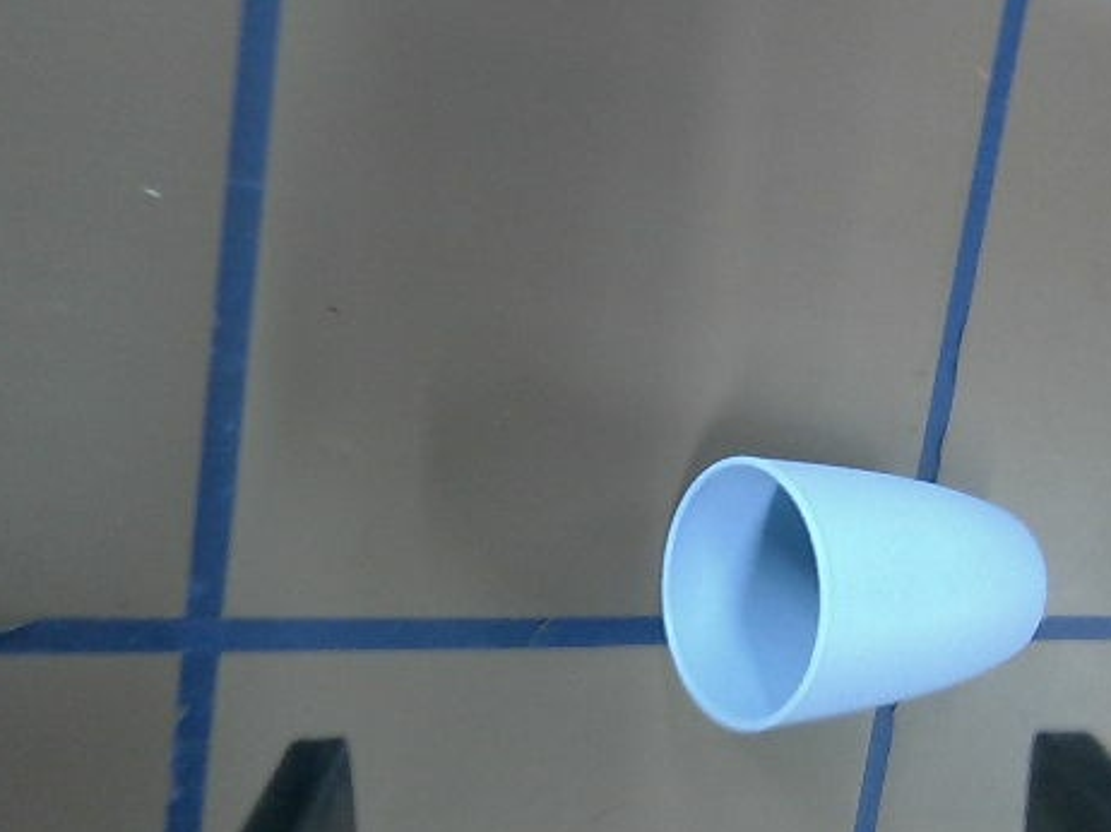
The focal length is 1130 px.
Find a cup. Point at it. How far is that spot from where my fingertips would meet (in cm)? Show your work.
Where the fingertips would meet: pixel (687, 767), depth: about 15.9 cm
Cup: pixel (830, 592), depth: about 29.7 cm
Forward = object depth - fingertip depth = 29.7 - 15.9 = 13.8 cm
Right of the fingertips: about 4.8 cm
Down from the fingertips: about -1.3 cm
Distance = sqrt(forward^2 + right^2 + down^2) = sqrt(13.8^2 + 4.8^2 + (-1.3)^2) = 14.7 cm
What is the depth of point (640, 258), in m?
0.341
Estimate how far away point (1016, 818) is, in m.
0.452
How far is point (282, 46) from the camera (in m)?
0.289
